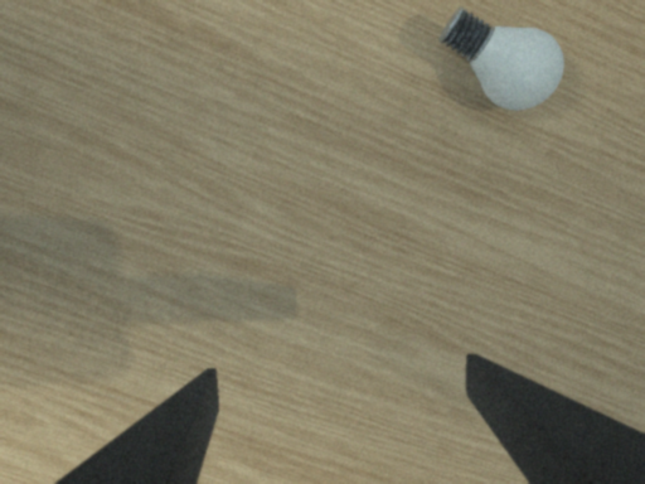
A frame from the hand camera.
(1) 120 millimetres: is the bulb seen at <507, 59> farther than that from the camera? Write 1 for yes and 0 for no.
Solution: 1
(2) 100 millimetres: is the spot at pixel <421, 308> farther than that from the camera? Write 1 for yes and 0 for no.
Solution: 1
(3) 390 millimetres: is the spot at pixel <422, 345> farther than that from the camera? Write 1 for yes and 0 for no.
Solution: 0
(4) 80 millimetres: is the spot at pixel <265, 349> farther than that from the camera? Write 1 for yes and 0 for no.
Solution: 1
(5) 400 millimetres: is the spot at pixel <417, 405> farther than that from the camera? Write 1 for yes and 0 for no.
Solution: 0
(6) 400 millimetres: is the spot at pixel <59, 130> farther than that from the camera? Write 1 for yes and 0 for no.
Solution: 0
